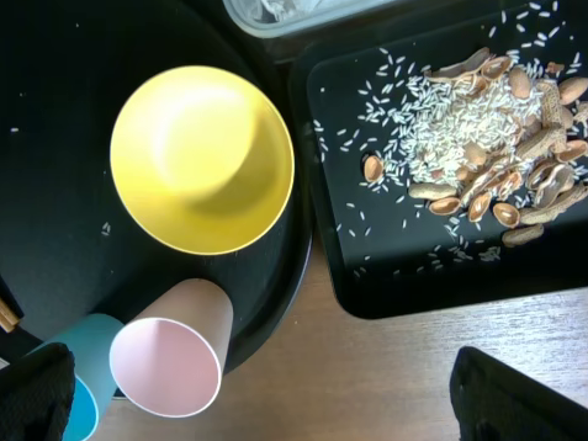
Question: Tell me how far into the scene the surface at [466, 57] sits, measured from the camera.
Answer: 268 mm

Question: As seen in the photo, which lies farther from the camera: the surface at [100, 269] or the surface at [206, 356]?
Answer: the surface at [100, 269]

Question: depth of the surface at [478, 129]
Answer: 276 mm

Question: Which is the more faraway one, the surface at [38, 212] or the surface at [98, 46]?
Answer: the surface at [38, 212]

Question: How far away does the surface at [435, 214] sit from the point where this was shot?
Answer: 300 mm

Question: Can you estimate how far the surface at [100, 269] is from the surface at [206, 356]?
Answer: 126 mm

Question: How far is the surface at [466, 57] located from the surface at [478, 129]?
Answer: 48 mm

